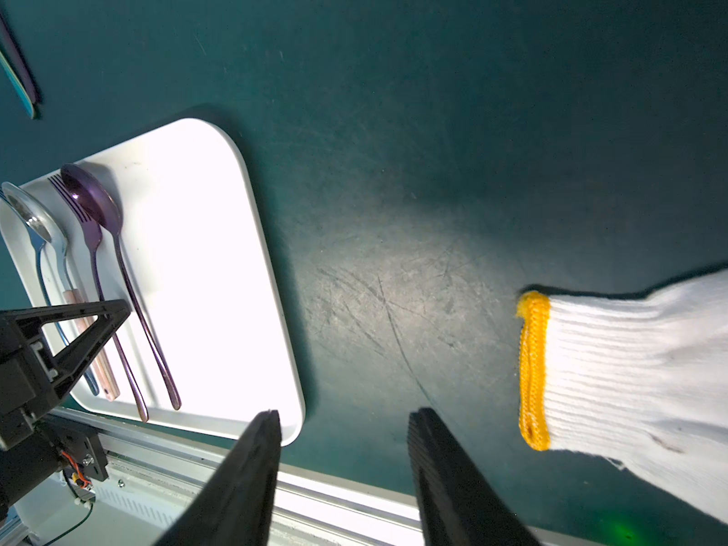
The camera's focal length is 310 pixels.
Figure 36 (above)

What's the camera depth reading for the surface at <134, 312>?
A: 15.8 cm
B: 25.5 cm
B
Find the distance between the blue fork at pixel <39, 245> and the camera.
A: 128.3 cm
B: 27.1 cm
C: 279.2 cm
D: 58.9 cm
B
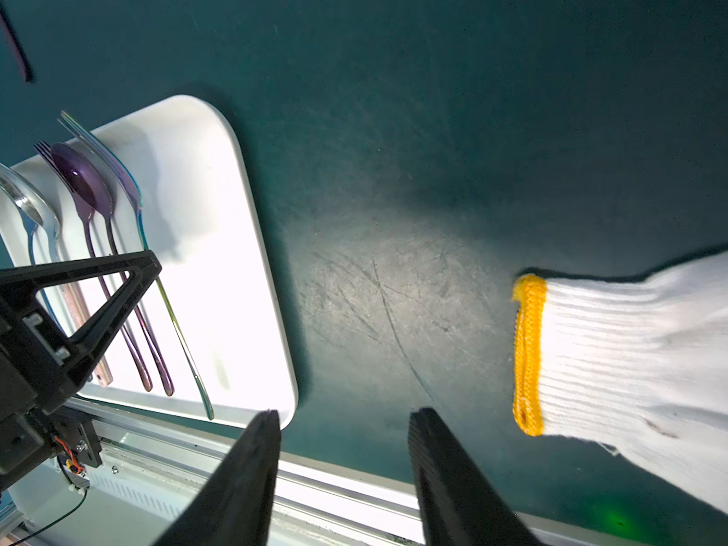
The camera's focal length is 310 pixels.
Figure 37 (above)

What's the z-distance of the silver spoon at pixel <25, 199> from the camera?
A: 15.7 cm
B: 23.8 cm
B
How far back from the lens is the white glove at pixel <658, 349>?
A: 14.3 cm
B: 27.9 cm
A
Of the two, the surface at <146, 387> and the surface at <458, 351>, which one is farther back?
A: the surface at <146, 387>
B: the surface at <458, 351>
A
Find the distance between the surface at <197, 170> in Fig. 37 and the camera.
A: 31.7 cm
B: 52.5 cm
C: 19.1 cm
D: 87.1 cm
C
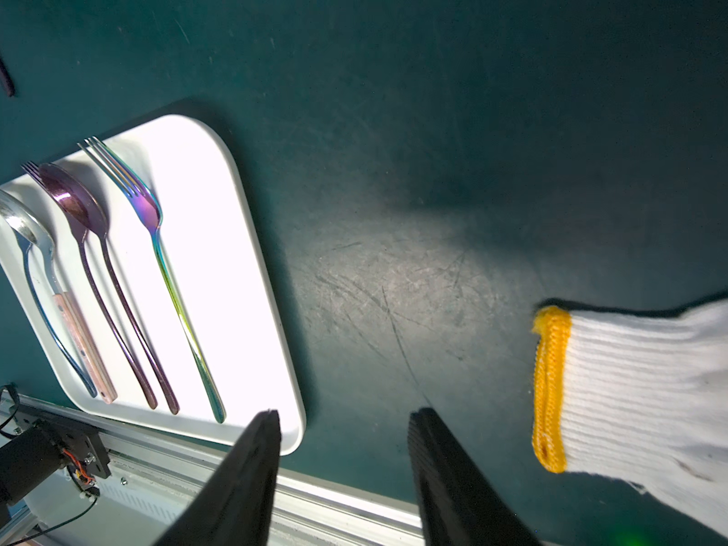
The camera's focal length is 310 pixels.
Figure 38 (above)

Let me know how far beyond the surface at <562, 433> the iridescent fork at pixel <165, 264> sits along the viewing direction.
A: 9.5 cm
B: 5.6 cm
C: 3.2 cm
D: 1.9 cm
B
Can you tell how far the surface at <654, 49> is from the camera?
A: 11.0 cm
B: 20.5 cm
A
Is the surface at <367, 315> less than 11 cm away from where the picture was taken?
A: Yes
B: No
B
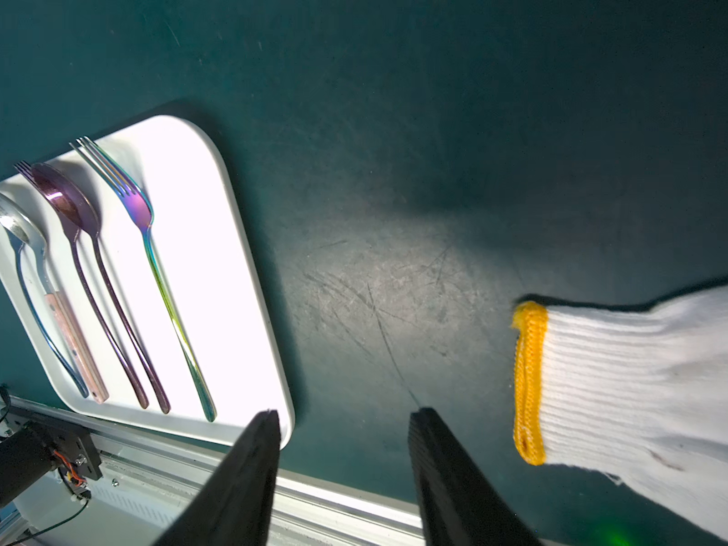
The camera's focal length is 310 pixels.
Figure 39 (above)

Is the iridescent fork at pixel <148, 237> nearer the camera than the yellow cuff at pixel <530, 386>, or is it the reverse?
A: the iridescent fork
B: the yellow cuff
B
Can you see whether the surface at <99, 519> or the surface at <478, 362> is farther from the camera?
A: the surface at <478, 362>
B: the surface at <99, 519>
B
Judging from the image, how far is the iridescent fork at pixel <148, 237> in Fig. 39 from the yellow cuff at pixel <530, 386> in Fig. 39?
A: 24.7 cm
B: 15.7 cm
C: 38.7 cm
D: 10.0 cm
A
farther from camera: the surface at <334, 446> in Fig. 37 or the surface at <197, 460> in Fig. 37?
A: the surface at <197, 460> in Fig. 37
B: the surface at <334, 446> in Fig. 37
A
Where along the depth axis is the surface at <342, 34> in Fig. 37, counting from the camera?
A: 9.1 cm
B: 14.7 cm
B
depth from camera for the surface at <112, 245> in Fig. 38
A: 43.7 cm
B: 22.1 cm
B
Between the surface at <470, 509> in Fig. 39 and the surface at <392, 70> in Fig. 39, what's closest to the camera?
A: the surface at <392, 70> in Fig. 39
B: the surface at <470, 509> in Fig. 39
B
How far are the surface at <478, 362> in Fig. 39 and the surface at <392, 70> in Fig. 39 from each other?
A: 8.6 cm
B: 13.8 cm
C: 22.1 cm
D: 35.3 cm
B
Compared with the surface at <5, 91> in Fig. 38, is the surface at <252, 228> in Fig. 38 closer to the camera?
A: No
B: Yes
B
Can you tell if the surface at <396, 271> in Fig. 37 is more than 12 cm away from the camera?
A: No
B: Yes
B
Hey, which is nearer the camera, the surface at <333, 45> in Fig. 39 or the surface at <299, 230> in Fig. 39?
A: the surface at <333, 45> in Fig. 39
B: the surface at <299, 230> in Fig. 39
A
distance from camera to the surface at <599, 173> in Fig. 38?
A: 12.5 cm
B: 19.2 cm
A
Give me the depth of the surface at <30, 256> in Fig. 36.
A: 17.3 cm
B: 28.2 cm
B
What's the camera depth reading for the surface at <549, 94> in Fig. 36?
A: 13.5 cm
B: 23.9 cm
A
